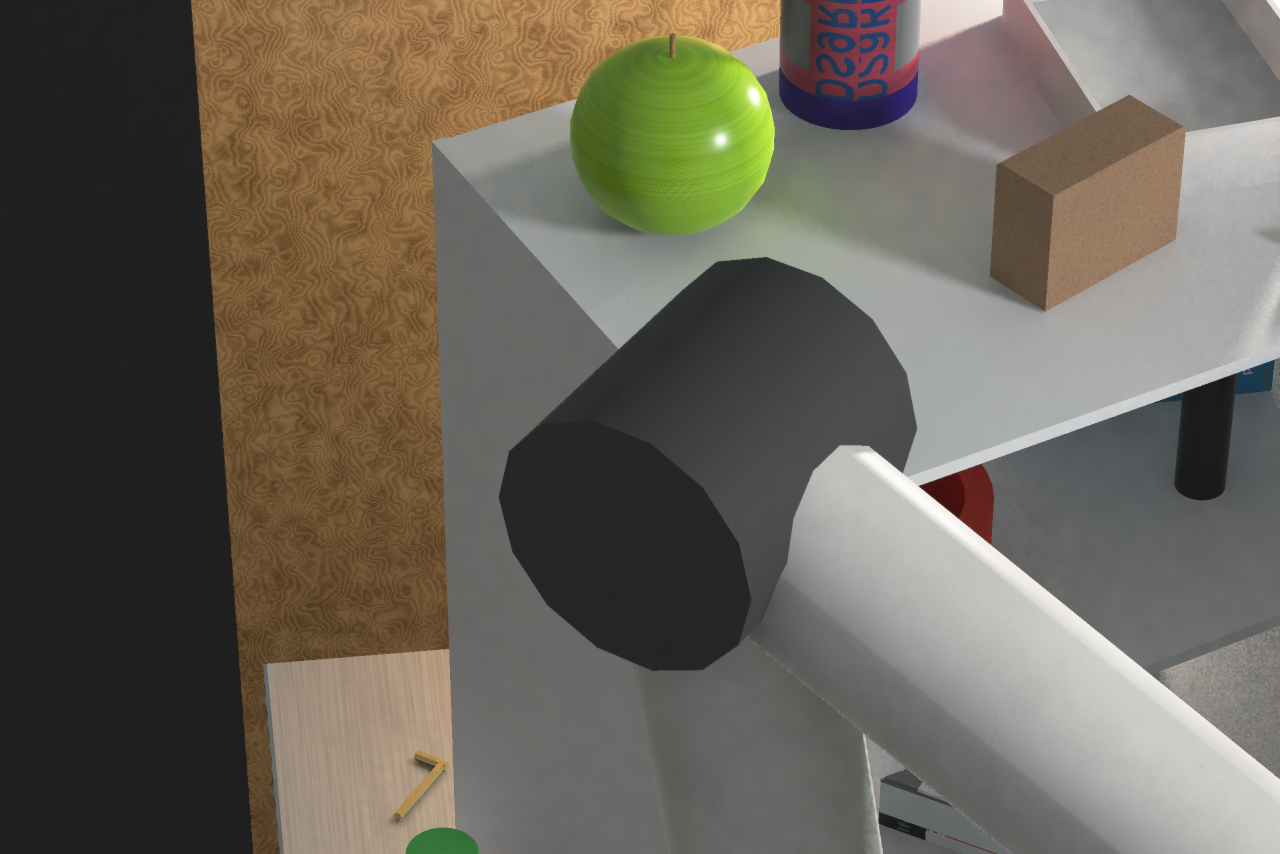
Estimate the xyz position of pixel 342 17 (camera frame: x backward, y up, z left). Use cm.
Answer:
(-239.2, 21.9, 15.9)

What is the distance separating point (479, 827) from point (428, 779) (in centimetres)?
13.1

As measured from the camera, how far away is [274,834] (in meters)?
2.75

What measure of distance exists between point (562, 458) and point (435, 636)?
1.16 meters

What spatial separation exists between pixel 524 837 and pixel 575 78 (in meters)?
0.56

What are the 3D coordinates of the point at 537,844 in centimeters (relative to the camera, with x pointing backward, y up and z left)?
(-200.3, -18.7, 4.6)

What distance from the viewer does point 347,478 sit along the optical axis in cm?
258.7

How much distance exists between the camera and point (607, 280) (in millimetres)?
1781

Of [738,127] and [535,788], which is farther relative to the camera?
[535,788]

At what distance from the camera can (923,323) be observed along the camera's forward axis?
175.8 centimetres

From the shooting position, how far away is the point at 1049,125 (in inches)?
73.48

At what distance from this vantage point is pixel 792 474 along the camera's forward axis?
4.989ft

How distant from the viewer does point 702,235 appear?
180.5 cm

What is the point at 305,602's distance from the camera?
2.64m

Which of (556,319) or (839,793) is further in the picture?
(556,319)

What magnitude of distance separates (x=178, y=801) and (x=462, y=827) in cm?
113.0

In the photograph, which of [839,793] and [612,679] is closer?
[839,793]
